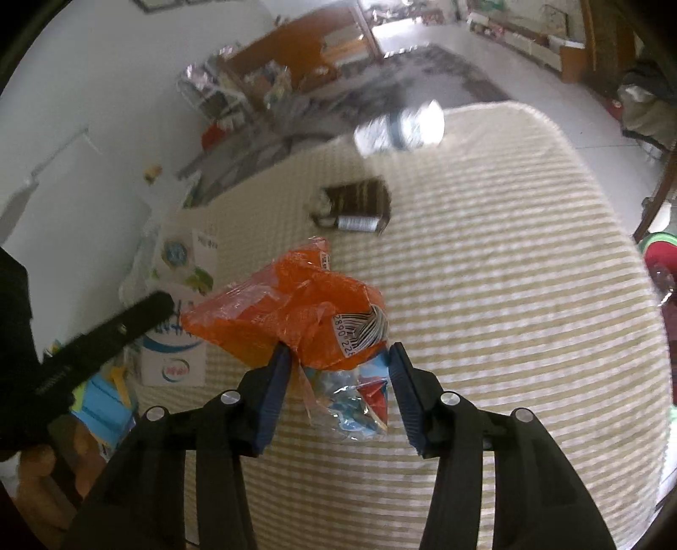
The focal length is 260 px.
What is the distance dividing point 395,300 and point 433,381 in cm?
11.6

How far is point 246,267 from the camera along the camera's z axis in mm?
300

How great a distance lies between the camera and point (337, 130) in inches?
13.68

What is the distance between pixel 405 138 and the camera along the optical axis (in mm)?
230

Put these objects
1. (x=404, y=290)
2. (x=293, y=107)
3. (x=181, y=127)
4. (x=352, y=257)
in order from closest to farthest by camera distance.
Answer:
(x=404, y=290) < (x=352, y=257) < (x=293, y=107) < (x=181, y=127)

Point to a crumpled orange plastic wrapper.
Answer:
[292, 313]

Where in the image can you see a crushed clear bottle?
(402, 127)

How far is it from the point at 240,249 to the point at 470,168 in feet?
0.948

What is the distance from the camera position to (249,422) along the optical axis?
0.225ft

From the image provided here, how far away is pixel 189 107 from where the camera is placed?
2.596 feet

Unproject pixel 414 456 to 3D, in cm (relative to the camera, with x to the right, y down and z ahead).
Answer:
(5.2, 11.8, 14.5)

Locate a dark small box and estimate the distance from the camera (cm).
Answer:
(356, 207), 23.2 cm

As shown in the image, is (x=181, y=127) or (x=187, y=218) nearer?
(x=187, y=218)

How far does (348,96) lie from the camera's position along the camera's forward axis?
1.295ft

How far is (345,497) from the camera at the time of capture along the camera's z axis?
148 millimetres

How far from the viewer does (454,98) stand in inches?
10.69

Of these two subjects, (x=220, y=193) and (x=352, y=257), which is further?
(x=220, y=193)

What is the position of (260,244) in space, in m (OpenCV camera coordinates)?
(-0.096, -0.049, 0.304)

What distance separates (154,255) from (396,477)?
0.724 feet

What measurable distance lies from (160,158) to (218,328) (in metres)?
0.938
